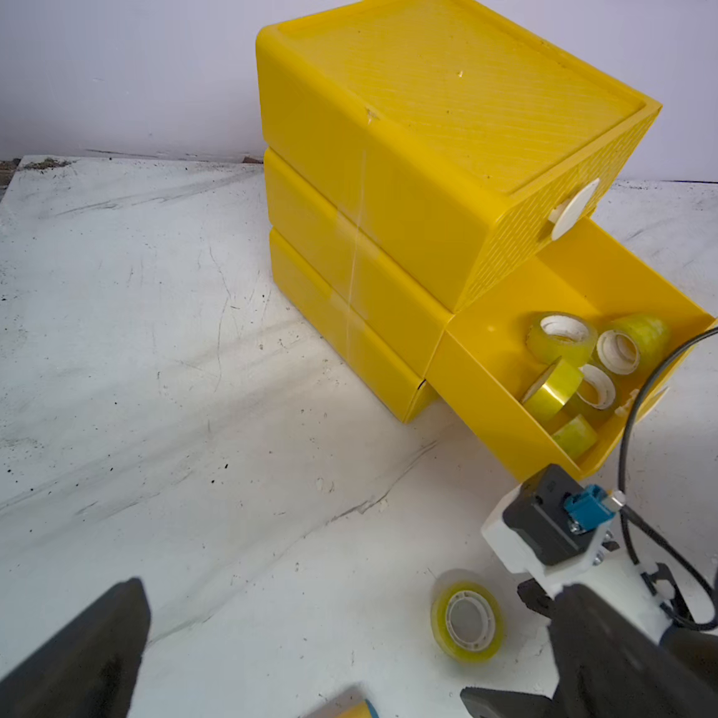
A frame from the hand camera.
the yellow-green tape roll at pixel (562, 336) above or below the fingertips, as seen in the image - above
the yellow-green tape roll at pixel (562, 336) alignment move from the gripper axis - right: 17 centimetres, then down: 5 centimetres
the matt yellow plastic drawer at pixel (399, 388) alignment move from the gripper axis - right: 4 centimetres, then down: 8 centimetres
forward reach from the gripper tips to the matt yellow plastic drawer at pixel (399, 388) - 24 centimetres
